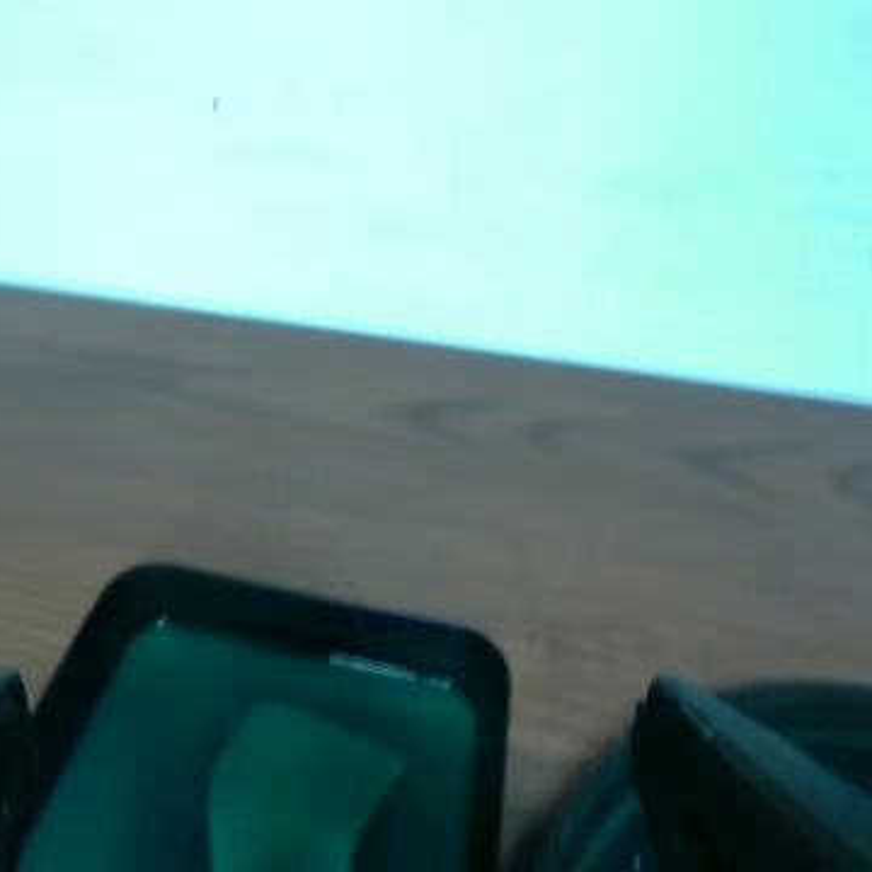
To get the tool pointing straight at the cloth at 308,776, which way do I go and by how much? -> Left by 10 millimeters, down by 184 millimeters.
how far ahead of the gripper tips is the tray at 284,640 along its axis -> Roughly 231 millimeters.
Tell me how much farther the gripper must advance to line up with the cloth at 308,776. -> Roughly 148 millimeters.
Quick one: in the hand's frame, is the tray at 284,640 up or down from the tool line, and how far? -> Down by 186 millimeters.
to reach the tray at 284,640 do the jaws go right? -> No.
